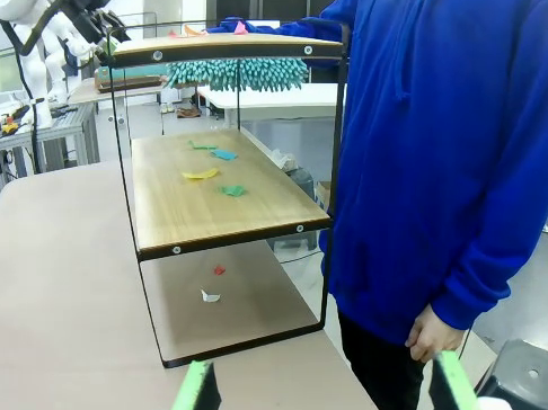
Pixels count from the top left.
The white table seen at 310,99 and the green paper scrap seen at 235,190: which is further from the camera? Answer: the white table
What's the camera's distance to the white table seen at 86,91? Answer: 2.094 m
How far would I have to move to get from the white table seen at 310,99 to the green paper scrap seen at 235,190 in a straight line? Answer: 1.580 m
